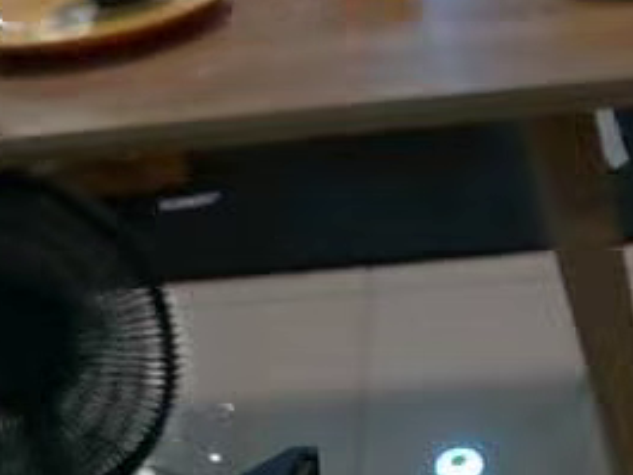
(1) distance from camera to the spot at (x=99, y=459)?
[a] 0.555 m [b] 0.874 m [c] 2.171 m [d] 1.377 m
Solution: b
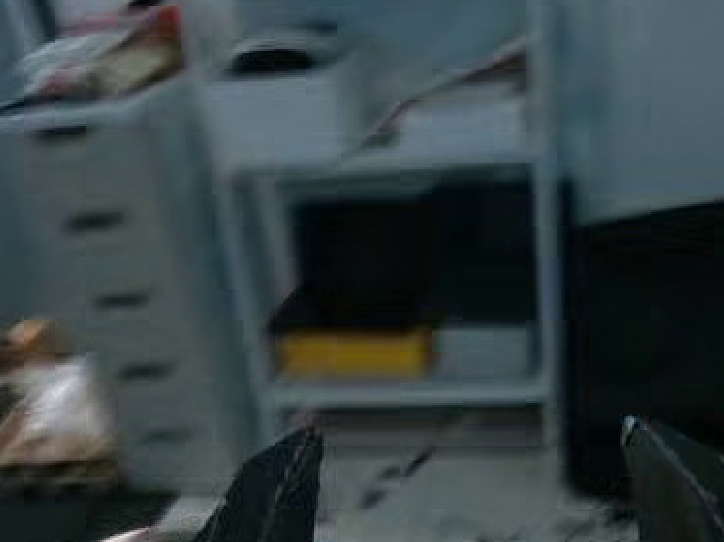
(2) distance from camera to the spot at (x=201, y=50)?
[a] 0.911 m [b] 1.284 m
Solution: b
